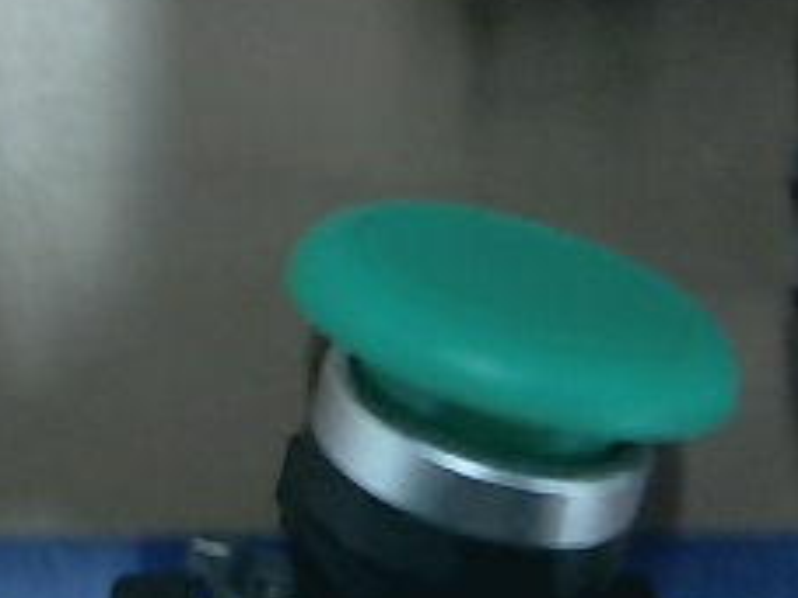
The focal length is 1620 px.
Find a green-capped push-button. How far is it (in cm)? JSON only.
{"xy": [516, 333], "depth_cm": 13.1}
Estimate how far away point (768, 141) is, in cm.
16.9
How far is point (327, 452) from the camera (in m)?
0.139
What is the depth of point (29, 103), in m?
0.171
